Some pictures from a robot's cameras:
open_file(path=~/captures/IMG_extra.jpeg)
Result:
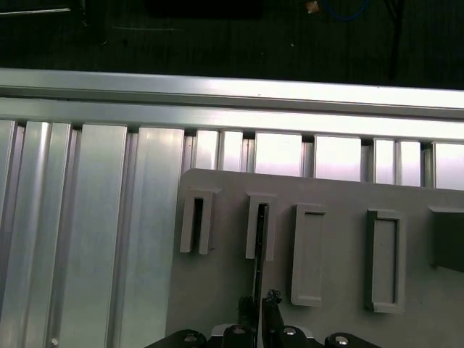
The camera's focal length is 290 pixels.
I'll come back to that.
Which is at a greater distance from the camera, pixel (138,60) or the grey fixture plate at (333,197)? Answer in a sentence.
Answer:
The farther one is pixel (138,60).
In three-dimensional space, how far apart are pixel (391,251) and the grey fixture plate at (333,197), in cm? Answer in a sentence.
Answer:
The distance is about 5 cm.
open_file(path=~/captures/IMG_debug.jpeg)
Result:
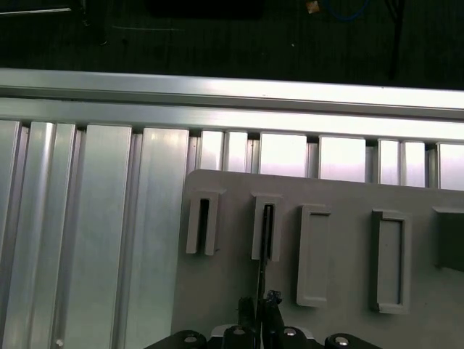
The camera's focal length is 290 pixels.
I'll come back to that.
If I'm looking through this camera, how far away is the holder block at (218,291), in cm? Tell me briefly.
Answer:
Approximately 18 cm.
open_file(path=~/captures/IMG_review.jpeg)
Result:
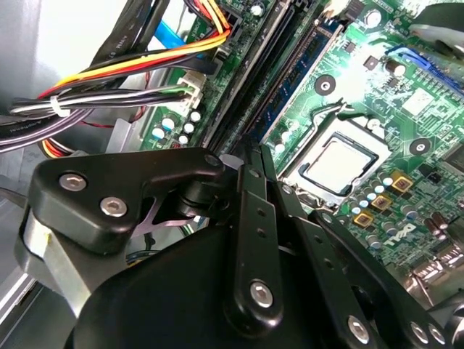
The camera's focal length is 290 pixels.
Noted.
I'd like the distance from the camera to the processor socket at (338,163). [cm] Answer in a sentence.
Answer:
The processor socket at (338,163) sits about 19 cm away.
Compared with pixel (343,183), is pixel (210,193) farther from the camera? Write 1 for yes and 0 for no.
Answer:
0
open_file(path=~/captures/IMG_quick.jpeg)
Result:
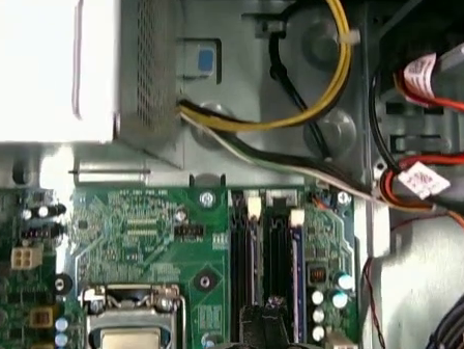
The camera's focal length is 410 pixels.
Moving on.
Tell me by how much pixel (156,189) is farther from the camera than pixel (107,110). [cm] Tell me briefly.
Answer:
14 cm.
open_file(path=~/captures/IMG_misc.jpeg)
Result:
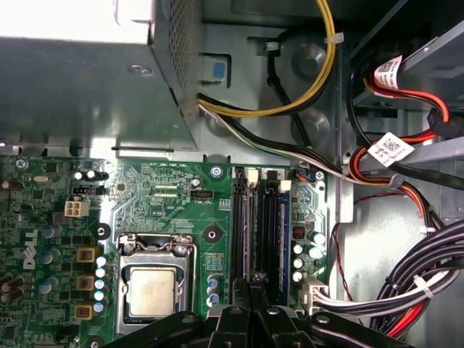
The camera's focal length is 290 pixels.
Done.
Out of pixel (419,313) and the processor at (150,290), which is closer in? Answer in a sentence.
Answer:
Pixel (419,313) is closer.
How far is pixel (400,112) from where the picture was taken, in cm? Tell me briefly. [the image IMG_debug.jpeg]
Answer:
Depth: 19 cm.
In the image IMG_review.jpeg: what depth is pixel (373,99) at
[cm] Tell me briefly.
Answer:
Maybe 17 cm.
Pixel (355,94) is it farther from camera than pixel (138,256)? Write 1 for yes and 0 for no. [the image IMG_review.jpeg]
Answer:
0
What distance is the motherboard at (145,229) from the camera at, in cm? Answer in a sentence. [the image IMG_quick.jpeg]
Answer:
It's about 22 cm away.
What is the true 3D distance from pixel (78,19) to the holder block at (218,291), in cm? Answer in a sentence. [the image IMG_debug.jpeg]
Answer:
My estimate is 122 cm.
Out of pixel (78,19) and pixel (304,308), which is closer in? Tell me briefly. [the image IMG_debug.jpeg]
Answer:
Pixel (304,308), I think.
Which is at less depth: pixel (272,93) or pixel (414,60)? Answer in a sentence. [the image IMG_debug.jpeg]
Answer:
Pixel (272,93) is the nearer one.
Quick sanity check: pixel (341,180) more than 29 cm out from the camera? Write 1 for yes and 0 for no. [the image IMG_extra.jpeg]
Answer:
0
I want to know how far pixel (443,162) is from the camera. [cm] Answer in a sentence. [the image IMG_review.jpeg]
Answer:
The camera is 18 cm from pixel (443,162).
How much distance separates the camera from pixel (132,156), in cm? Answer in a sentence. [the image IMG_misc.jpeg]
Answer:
Its depth is about 20 cm.
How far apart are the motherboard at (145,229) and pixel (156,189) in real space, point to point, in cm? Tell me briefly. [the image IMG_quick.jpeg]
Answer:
approx 2 cm
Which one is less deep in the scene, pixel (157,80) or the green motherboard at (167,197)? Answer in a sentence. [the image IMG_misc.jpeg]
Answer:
Pixel (157,80) is in front.
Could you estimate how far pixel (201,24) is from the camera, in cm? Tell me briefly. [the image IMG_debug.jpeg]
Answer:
Maybe 103 cm.
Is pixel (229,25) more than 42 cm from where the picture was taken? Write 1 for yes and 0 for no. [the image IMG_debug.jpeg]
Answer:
1
